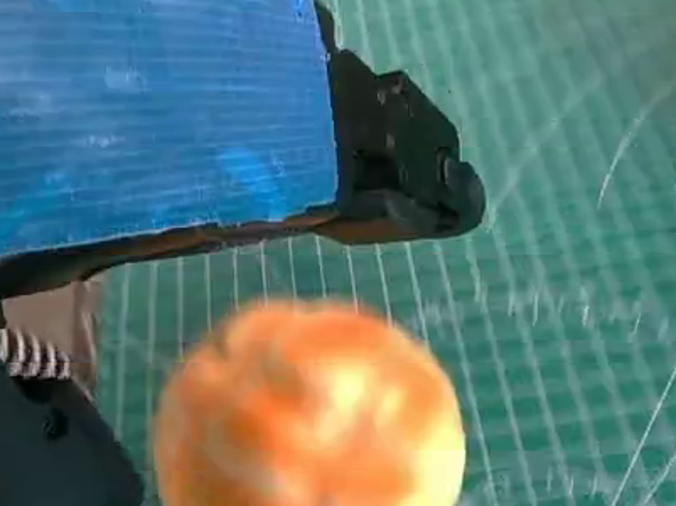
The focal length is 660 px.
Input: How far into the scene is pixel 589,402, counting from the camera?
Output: 17.8 centimetres
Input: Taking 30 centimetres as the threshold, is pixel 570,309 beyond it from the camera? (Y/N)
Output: N
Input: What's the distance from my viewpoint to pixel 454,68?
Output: 25.4 centimetres
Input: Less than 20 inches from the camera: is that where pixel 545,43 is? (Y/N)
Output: Y
